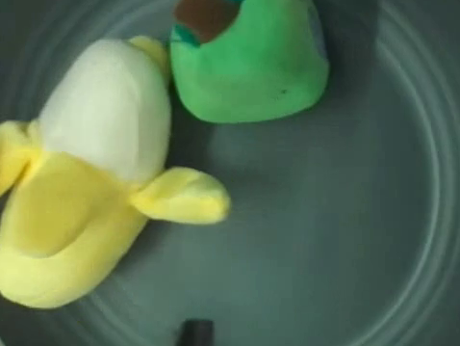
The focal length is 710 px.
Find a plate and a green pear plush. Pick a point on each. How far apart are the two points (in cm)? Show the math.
Plate: at (349, 279), depth ≈ 32.6 cm
Green pear plush: at (250, 66), depth ≈ 23.6 cm
Difference across the image ≈ 8.6 cm
Depth difference = 32.6 - 23.6 = 9.0 cm
Total distance = √(difference across the image² + depth difference²) = √(8.6² + 9.0²) = 12.4 cm
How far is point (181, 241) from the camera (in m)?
0.34
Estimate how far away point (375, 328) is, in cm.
32.8
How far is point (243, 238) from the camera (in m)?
0.33
